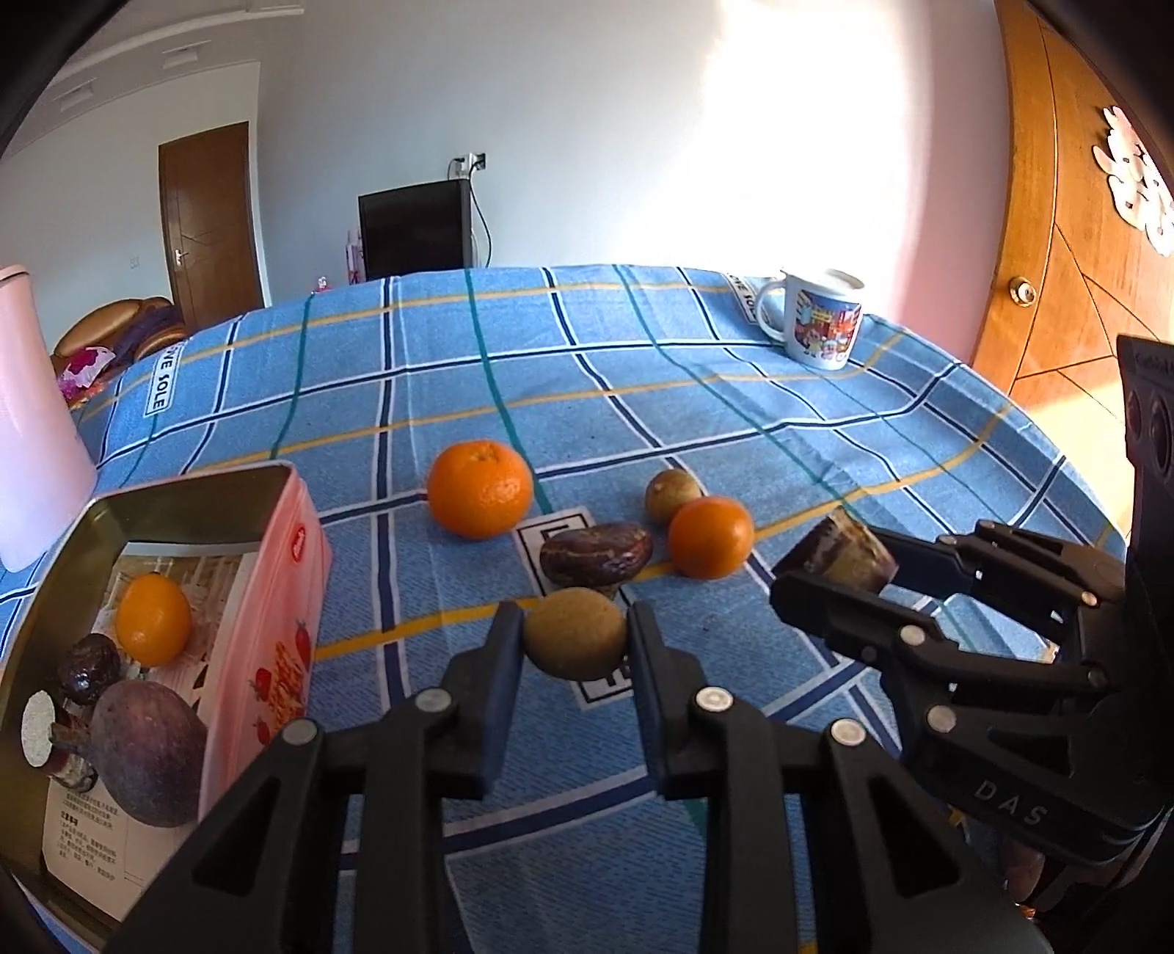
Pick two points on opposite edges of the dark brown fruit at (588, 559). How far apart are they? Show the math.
Real span ≈ 4.2 cm
Opposite edges: (540, 567), (653, 549)
Span in pixels = √((653 − 540)² + (567 − 549)²) = 114 px
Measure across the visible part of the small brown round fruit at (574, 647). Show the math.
Real span ≈ 2.4 cm
Opposite edges: (571, 680), (580, 588)
Span in pixels = √((580 − 571)² + (680 − 588)²) = 92 px
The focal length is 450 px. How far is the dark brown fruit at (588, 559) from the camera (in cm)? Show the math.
Distance = focal length × real span / span in pixels = 450 × 4.2 / 114 = 16.6 cm
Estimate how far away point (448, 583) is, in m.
0.171
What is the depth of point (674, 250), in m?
1.121
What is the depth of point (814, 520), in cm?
20.9
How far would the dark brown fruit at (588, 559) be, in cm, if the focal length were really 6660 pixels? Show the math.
Distance = focal length × real span / span in pixels = 6660 × 4.2 / 114 = 245.4 cm
